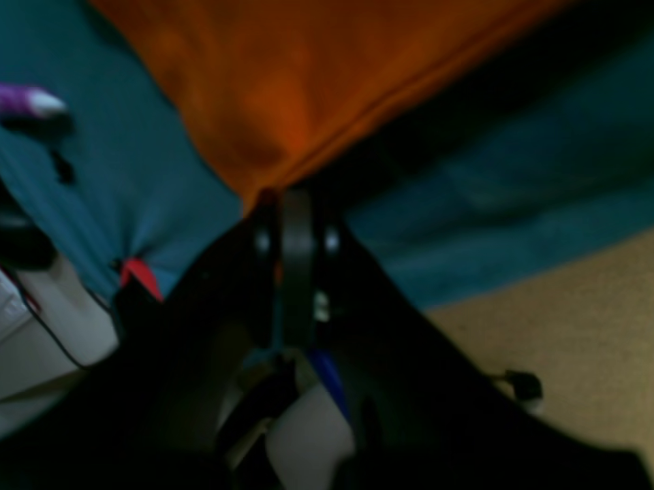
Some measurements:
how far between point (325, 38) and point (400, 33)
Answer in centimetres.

around 2.2 cm

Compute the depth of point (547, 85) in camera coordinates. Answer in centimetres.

around 9.9 cm

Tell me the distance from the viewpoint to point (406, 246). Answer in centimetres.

around 13.5 cm

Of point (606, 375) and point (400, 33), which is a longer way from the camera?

point (606, 375)

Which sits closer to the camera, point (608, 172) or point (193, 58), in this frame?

point (608, 172)

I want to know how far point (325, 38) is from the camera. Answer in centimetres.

around 11.0 cm

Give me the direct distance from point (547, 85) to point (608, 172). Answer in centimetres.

around 2.9 cm

